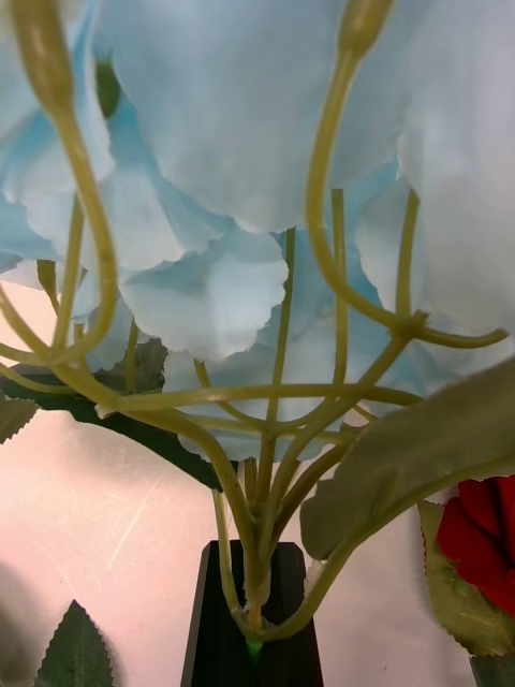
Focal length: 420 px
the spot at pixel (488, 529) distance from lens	15.3 cm
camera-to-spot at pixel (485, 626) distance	17.1 cm
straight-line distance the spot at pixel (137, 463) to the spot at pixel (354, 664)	12.8 cm
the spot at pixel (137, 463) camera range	16.9 cm
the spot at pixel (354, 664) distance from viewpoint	18.0 cm
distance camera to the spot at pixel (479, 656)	16.3 cm
